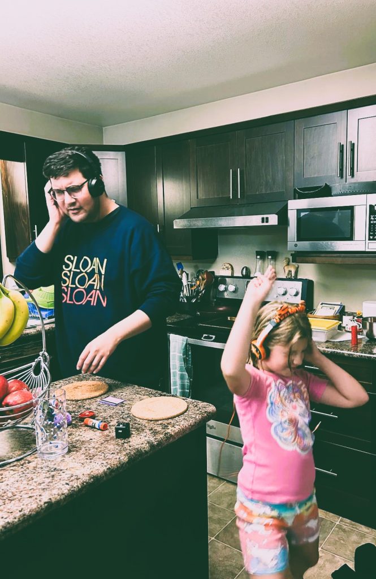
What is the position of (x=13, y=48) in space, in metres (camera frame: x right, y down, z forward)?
(-0.98, -1.36, 2.47)

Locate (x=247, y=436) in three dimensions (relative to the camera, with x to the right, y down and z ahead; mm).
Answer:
(178, 435, 1296)

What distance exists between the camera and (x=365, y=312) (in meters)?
2.61

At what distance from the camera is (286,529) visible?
48.5 inches

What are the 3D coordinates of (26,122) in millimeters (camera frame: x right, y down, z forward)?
(-1360, -1405, 3678)

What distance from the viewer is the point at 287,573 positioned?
1184 millimetres

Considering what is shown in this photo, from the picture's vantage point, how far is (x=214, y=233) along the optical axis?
3570mm

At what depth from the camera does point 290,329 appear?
4.20 feet

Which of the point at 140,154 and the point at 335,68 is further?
the point at 140,154

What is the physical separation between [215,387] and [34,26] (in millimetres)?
2260

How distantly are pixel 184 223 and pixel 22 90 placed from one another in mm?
1529

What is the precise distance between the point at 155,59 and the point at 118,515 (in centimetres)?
248

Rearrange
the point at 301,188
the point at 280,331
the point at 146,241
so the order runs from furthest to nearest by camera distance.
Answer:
the point at 301,188 → the point at 146,241 → the point at 280,331

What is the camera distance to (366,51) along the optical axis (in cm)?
255

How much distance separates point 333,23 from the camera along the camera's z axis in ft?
7.32

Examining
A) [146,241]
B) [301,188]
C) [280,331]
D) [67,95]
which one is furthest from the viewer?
[67,95]

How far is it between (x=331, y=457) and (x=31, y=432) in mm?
1740

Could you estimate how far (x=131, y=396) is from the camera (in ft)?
4.91

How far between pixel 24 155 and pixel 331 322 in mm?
2536

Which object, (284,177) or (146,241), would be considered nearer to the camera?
(146,241)

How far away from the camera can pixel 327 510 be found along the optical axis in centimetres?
241

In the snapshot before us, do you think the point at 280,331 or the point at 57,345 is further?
the point at 57,345

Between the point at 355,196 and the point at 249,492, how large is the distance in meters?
1.78
